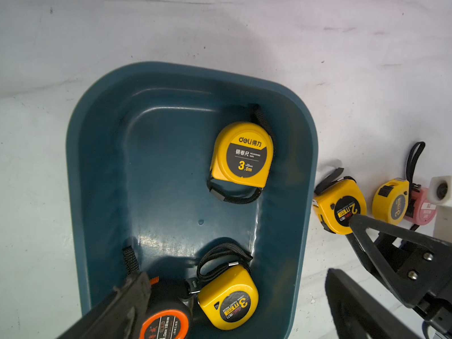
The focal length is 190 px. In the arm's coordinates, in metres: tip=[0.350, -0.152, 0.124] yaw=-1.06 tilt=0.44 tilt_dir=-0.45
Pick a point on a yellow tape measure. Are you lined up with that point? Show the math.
Yellow tape measure: pixel (241, 156)
Going straight down, the gripper lands at: (191, 201)
Offset right in the image: about 0.042 m
Offset up in the image: about 0.044 m
Image right, in the arm's axes = (cos(yaw), sin(yaw)) = (cos(-1.06), sin(-1.06)) = (0.489, -0.872)
Image up, in the arm's axes = (-sin(yaw), cos(yaw)) = (0.872, 0.489)
Move = offset right * image right + offset up * image up = 0.042 * (0.489, -0.872) + 0.044 * (0.872, 0.489) = (0.059, -0.015) m
Target = tip + move = (0.350, -0.152) + (0.059, -0.015) = (0.409, -0.167) m
Distance to move = sqrt(0.059^2 + (-0.015)^2) = 0.061 m
Lined up (within 0.02 m)? 0.061 >= 0.02, so no
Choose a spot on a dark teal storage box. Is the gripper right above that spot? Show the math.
Dark teal storage box: pixel (92, 176)
Going straight down, the gripper lands at: (191, 201)
Offset right in the image: about -0.067 m
Offset up in the image: about 0.041 m
Image right, in the arm's axes = (cos(yaw), sin(yaw)) = (cos(-1.06), sin(-1.06)) = (0.489, -0.872)
Image up, in the arm's axes = (-sin(yaw), cos(yaw)) = (0.872, 0.489)
Move = offset right * image right + offset up * image up = -0.067 * (0.489, -0.872) + 0.041 * (0.872, 0.489) = (0.003, 0.078) m
Target = tip + move = (0.350, -0.152) + (0.003, 0.078) = (0.353, -0.074) m
Distance to move = sqrt(0.003^2 + 0.078^2) = 0.078 m
Lined up (within 0.02 m)? 0.078 >= 0.02, so no
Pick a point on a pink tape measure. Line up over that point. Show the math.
Pink tape measure: pixel (420, 208)
Going straight down, the gripper lands at: (191, 201)
Offset right in the image: about 0.355 m
Offset up in the image: about -0.053 m
Image right, in the arm's axes = (cos(yaw), sin(yaw)) = (cos(-1.06), sin(-1.06)) = (0.489, -0.872)
Image up, in the arm's axes = (-sin(yaw), cos(yaw)) = (0.872, 0.489)
Move = offset right * image right + offset up * image up = 0.355 * (0.489, -0.872) + (-0.053) * (0.872, 0.489) = (0.127, -0.335) m
Target = tip + move = (0.350, -0.152) + (0.127, -0.335) = (0.477, -0.487) m
Distance to move = sqrt(0.127^2 + (-0.335)^2) = 0.358 m
Lined up to begin with (within 0.02 m)? 0.358 >= 0.02, so no
